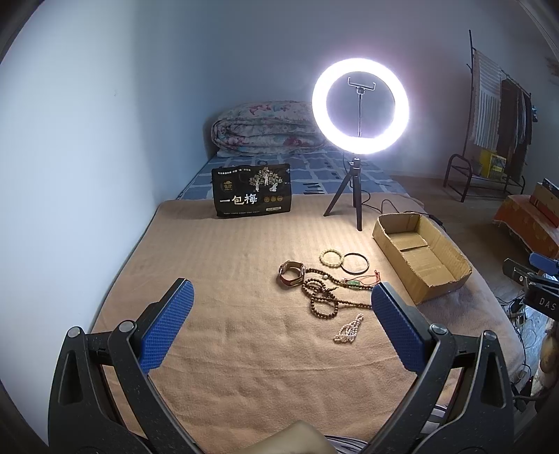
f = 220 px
length the black snack bag at (243, 189) please
Give it in millimetres. A rough figure will do. Return JSON.
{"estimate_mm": 236}
To pick up the black snack bag at (243, 189), how wide is it across? Give it in millimetres. A rough figure will do. Return JSON.
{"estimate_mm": 152}
Of the tripod at (354, 174) and the wristwatch at (290, 265), which has the smaller depth? Return JSON.
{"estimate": "wristwatch"}
